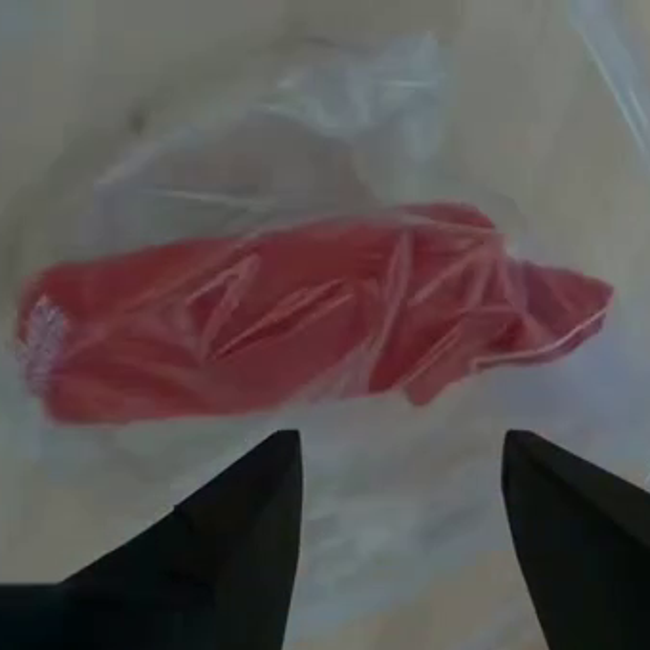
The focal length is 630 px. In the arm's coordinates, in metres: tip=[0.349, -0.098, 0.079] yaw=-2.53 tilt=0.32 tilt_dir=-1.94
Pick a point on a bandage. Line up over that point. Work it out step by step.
Bandage: at (301, 316)
Where the gripper would land: (322, 374)
Offset right in the picture ≈ -0.006 m
Offset up in the picture ≈ 0.016 m
Picture right, in the arm's axes = (cos(yaw), sin(yaw)) = (cos(-2.53), sin(-2.53)) = (-0.819, -0.574)
Picture up, in the arm's axes = (-sin(yaw), cos(yaw)) = (0.574, -0.819)
Move = offset right × picture right + offset up × picture up = -0.006 × (-0.819, -0.574) + 0.016 × (0.574, -0.819) = (0.014, -0.010) m
Goal = tip + move = (0.349, -0.098) + (0.014, -0.010) = (0.363, -0.108) m
Length of the move = √(0.014² + (-0.010)²) = 0.017 m
Lined up to begin with (within 0.02 m)? 0.017 < 0.02, so yes
